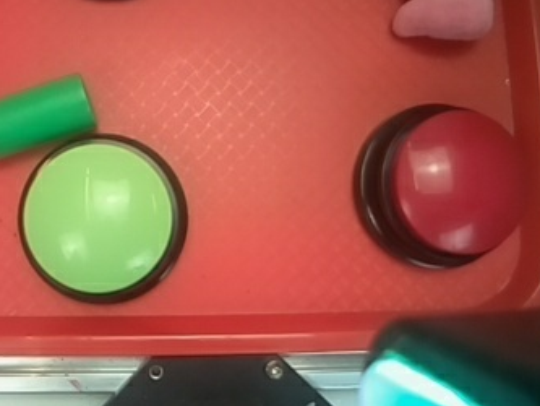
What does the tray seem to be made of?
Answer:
It seems to be made of textured plastic.
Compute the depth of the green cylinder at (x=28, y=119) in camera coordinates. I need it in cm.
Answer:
24.6
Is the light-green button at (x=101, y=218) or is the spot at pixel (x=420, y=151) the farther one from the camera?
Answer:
spot at pixel (x=420, y=151)
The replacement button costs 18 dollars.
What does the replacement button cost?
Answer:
18 dollars
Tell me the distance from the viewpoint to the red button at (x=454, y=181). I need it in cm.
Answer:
28.0
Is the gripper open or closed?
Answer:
It's not clear from this view, as only a dark part with a teal glow shows at the lower right edge.
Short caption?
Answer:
Two dome buttons on a tray
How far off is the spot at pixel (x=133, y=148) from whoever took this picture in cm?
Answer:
25.4
